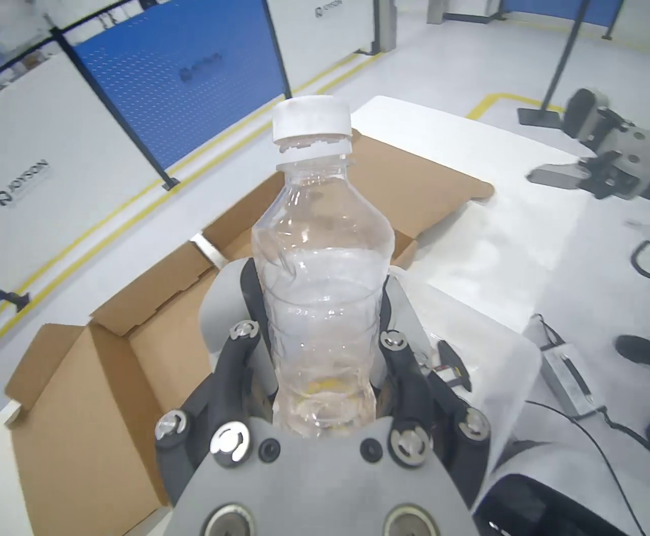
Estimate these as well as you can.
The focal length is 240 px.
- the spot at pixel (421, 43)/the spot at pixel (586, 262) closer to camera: The spot at pixel (586, 262)
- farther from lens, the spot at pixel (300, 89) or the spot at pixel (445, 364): The spot at pixel (300, 89)
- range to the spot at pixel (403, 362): 8.4 centimeters
